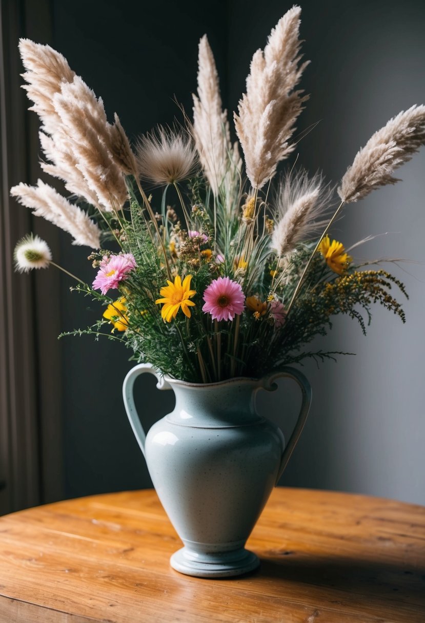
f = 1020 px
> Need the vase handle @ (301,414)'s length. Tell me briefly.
About 0.5 ft.
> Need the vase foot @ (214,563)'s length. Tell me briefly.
About 0.4 ft.
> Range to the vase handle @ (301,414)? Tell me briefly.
Somewhere near 4.4 ft.
